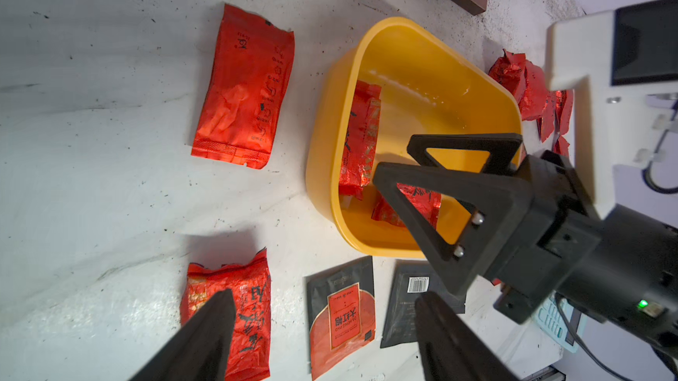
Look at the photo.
How far apart sideways are the gripper tips and the yellow box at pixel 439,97, and in what direction? Give it in millimetres. Answer in a sentence.
Relative to the jaws, the side-to-side position of the yellow box is 125 millimetres right.
What translation, sideways and vertical only, points the jaws at the red pouch at pixel 254,56? Give it in millimetres. Answer in a sentence.
The alignment correction needed for the red pouch at pixel 254,56 in the gripper frame is 52 millimetres left and 65 millimetres up.
Question for the scene: gripper goes 90 millimetres ahead in its facing direction — is the red pouch at pixel 254,56 still beyond it? Return a boolean.
True
What is the remaining forward travel for the fingers to reach the yellow box? Give it in millimetres. Answer in a sentence.
The fingertips would draw even with the yellow box after a forward move of 229 millimetres.
